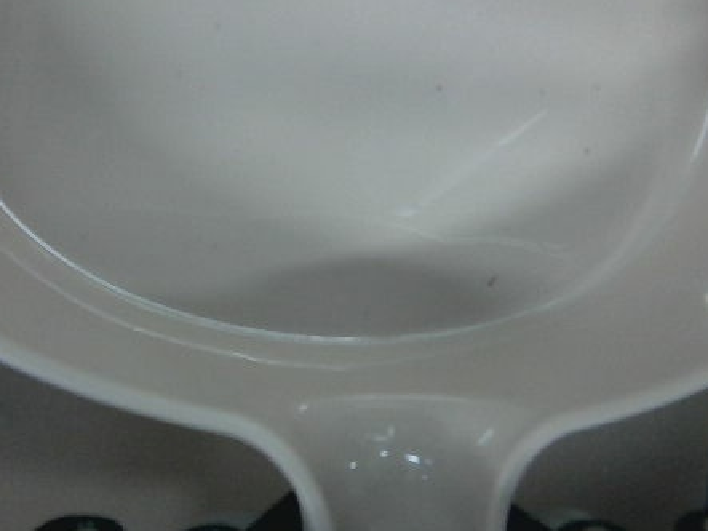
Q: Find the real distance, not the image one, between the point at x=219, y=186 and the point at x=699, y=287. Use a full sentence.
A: distance from the point at x=219, y=186 to the point at x=699, y=287 is roughly 10.9 centimeters
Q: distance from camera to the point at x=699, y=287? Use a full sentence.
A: The range from the camera to the point at x=699, y=287 is 16.5 centimeters.
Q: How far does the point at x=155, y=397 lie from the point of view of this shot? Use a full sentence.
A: The distance from the camera to the point at x=155, y=397 comes out to 12.4 centimeters.
